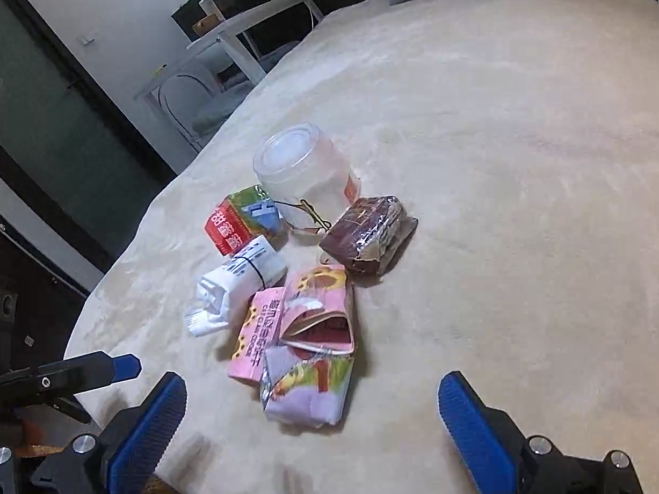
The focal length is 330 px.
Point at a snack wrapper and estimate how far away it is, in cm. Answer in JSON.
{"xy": [305, 386], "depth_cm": 16.7}
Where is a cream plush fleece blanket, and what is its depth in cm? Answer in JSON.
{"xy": [556, 126], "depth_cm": 19.1}
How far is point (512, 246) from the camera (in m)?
0.17
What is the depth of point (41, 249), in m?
1.08
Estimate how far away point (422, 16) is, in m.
0.58
